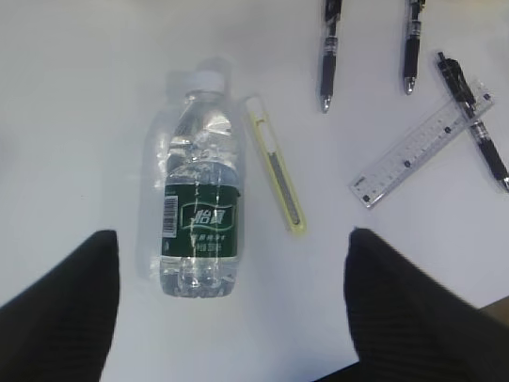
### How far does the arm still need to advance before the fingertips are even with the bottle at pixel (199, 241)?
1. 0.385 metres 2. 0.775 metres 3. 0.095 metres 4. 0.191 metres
4

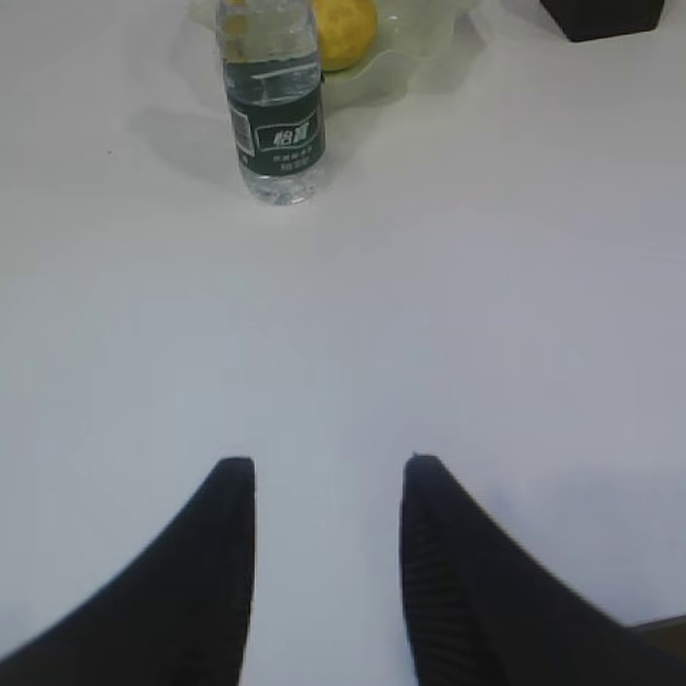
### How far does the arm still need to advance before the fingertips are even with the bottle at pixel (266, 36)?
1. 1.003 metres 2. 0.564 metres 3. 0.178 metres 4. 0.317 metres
4

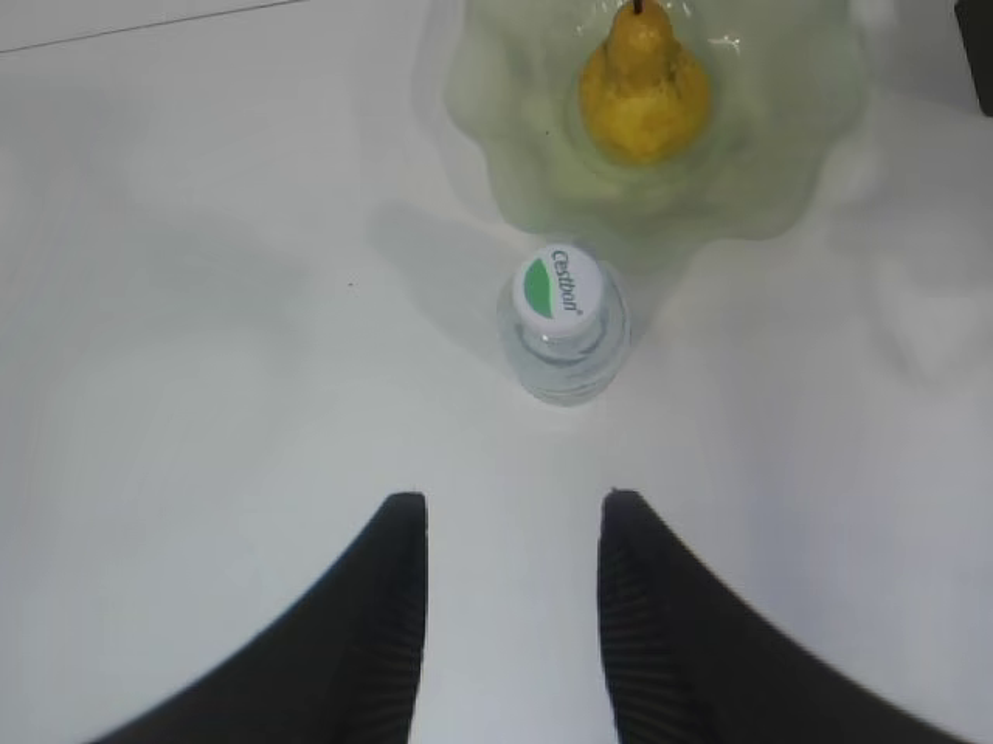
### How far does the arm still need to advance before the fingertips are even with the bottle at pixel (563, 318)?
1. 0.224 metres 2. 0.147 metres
2

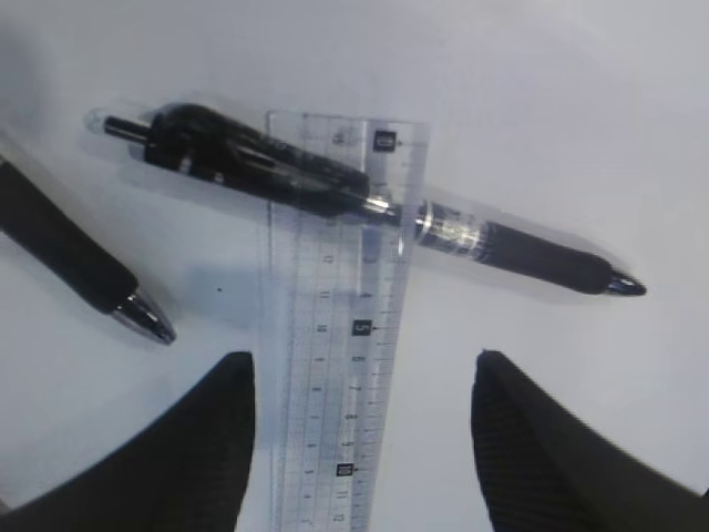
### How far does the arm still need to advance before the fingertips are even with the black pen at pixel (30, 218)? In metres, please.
0.009 metres

